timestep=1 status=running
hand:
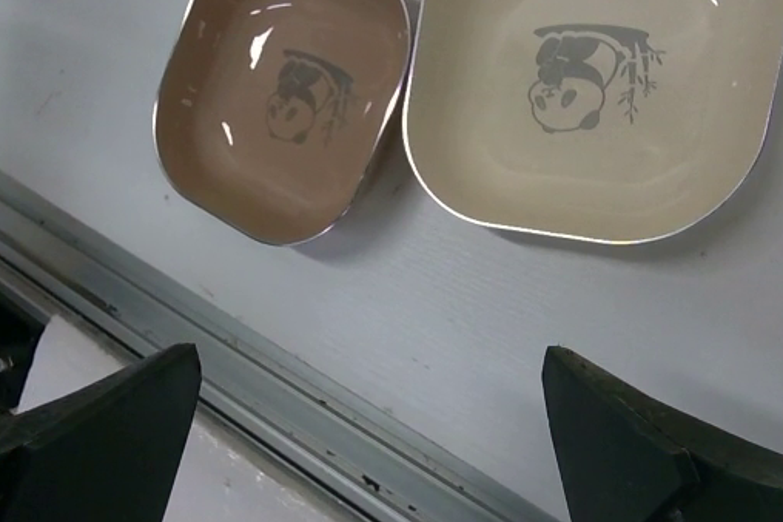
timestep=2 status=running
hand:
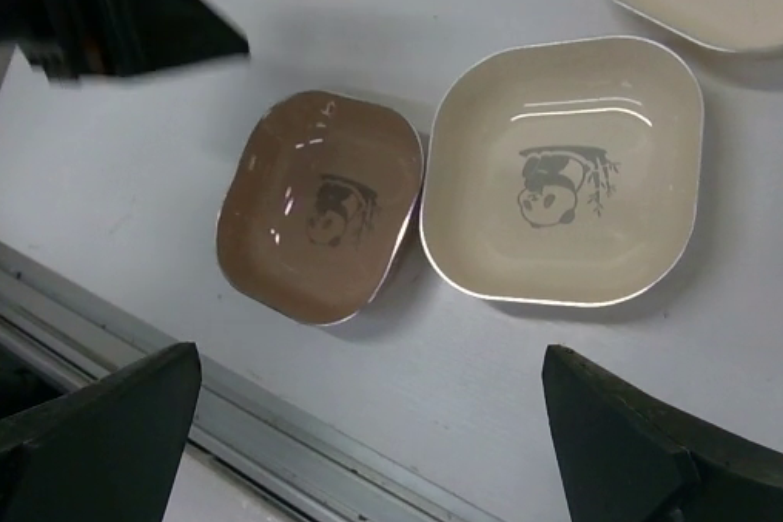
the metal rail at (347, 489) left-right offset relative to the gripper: left: 2.3 cm
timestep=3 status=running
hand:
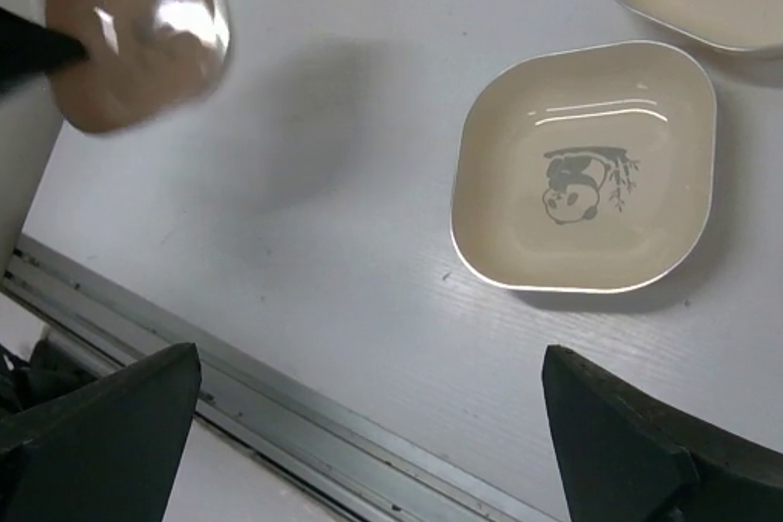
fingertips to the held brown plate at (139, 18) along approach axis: 31.1 cm
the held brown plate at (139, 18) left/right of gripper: left
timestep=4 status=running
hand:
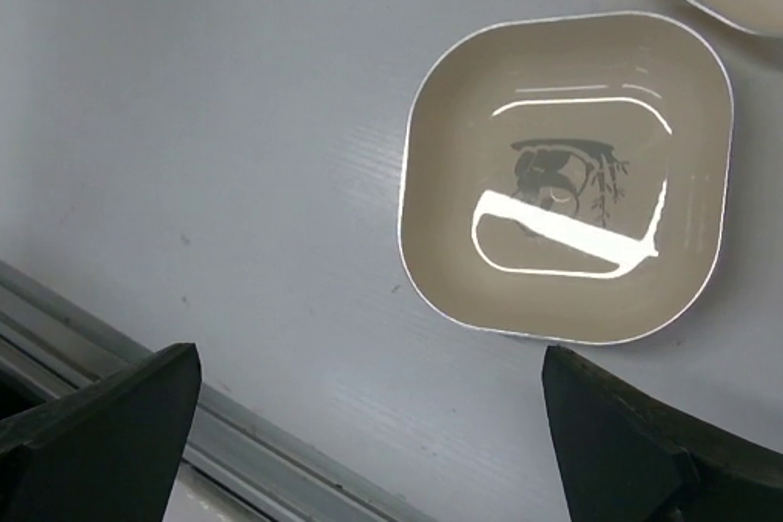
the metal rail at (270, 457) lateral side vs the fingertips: left
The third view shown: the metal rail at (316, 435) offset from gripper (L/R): left: 4.8 cm
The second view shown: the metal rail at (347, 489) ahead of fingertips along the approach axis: 6.6 cm
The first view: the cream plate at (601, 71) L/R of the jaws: right
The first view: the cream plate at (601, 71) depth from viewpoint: 26.7 cm
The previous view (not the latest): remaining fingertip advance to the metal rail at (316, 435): 11.4 cm
